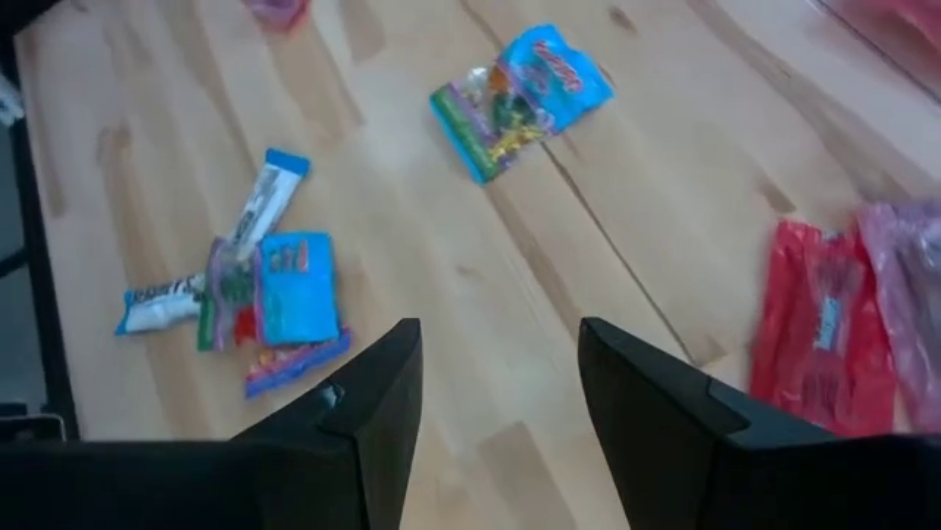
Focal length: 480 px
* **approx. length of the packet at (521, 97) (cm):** 9
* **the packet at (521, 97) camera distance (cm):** 29
